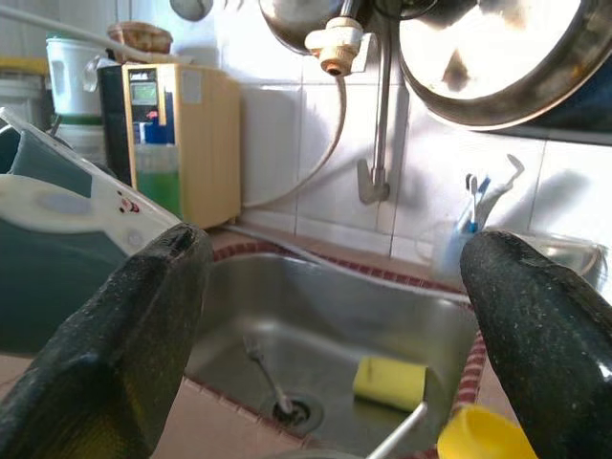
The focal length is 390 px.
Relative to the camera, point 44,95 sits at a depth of 91 centimetres.
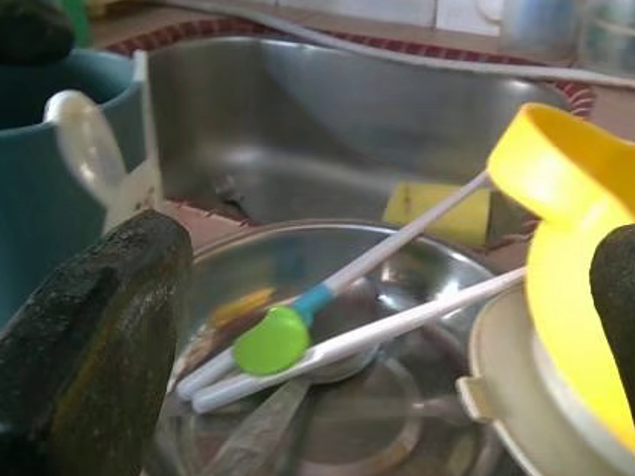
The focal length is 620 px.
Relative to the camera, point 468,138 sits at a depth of 56 centimetres.
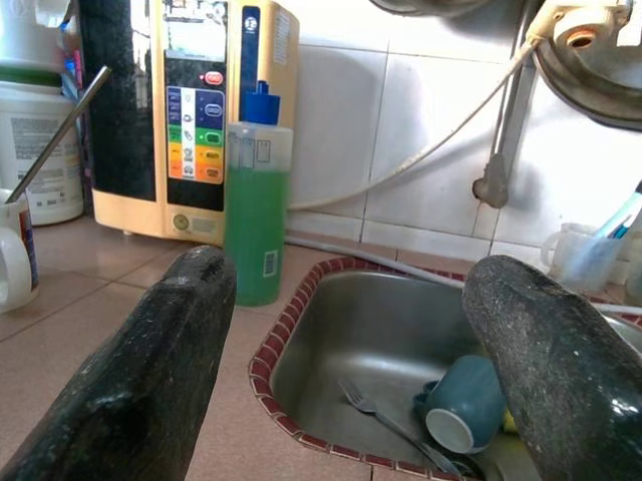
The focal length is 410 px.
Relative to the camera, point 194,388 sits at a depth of 7 centimetres.
